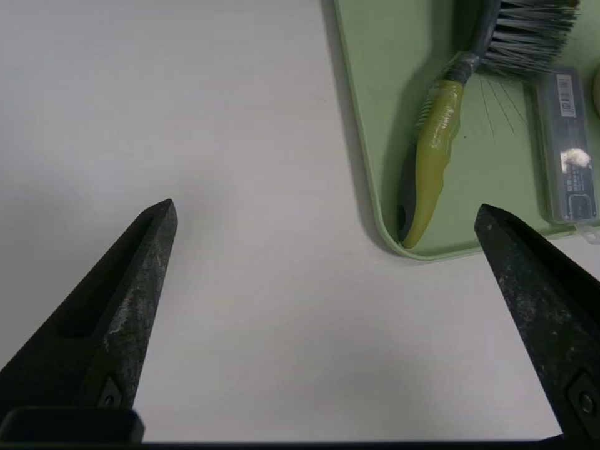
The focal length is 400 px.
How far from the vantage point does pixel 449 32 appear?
317mm

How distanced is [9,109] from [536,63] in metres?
0.36

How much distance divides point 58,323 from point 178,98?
0.22 m

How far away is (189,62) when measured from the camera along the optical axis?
27.5cm

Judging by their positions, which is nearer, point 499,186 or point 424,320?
point 424,320

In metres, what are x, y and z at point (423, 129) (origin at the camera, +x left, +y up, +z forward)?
(-0.083, 0.065, 0.273)

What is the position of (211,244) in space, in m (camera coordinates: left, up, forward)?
(0.058, -0.012, 0.262)

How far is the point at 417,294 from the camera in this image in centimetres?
28.6

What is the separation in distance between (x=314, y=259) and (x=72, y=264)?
0.500 feet

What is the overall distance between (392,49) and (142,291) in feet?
0.92

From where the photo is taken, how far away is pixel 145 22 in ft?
0.90

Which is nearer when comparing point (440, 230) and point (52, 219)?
point (52, 219)

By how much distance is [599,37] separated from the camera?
1.146 feet

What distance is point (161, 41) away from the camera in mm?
273

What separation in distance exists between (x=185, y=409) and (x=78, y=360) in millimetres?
201

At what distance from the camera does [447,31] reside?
31.7cm

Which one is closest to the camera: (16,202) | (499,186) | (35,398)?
(35,398)

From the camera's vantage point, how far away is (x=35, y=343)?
7.2cm

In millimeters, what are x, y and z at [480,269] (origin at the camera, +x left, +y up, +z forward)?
(-133, -33, 298)

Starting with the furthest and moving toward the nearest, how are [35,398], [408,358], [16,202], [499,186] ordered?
[499,186] → [408,358] → [16,202] → [35,398]

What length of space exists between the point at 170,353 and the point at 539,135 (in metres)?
0.32

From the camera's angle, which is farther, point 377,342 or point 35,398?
point 377,342

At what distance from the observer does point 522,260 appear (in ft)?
0.33
